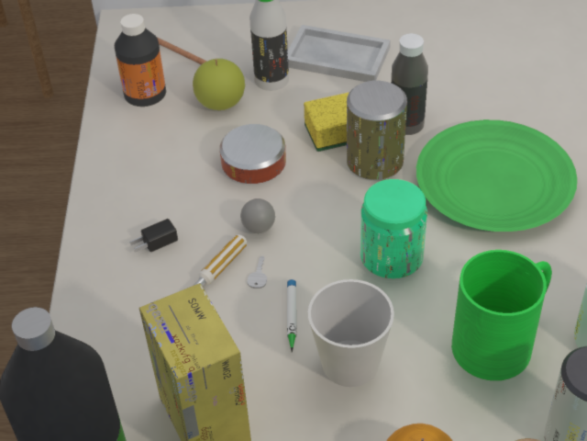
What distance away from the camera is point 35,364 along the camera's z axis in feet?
2.678

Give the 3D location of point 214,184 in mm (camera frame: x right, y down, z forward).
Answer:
(-102, -47, 1344)

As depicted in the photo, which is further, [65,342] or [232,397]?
[232,397]

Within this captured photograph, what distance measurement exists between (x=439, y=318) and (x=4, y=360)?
1.360 meters

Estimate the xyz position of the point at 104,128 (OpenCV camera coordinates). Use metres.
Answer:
(-0.258, -0.126, 1.425)

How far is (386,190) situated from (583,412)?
341 millimetres

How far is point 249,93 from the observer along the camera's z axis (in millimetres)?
1464

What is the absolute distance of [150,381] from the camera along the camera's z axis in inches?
44.87

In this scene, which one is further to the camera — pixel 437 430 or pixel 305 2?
pixel 305 2

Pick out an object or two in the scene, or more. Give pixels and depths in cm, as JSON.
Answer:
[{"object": "cup", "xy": [350, 324], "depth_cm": 114.8}]

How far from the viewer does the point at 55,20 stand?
3109mm

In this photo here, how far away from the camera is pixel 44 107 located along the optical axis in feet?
9.314

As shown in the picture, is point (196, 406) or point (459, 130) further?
point (459, 130)

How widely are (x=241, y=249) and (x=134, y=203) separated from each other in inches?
6.59

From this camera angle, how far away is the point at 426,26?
5.098 feet

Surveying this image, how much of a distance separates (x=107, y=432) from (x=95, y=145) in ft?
1.950

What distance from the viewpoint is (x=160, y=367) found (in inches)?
40.42

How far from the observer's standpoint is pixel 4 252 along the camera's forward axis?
2486mm
